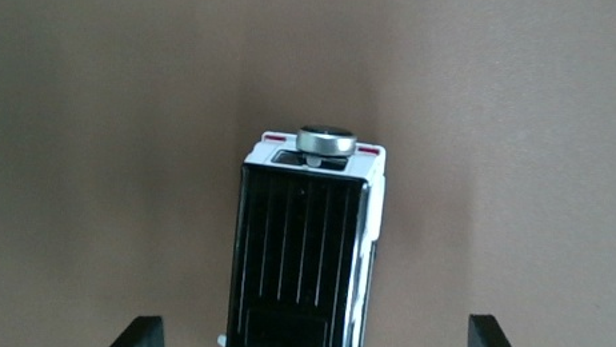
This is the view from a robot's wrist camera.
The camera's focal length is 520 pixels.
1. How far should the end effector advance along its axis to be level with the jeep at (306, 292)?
0.008 m
